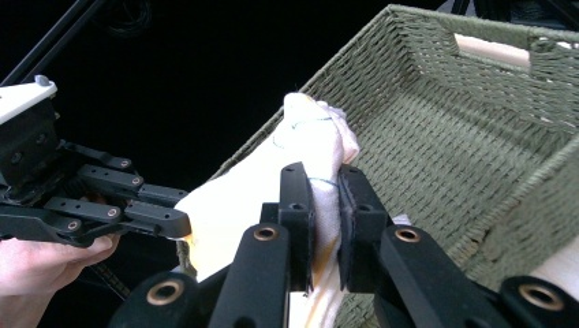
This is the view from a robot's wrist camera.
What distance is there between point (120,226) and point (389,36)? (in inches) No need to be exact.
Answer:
14 in.
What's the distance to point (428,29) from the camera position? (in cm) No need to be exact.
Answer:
33 cm.
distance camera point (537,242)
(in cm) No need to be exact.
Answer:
21 cm.
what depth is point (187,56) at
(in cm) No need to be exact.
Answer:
87 cm.
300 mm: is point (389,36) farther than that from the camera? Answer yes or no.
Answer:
Yes.
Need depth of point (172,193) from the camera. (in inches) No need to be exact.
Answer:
8 in.
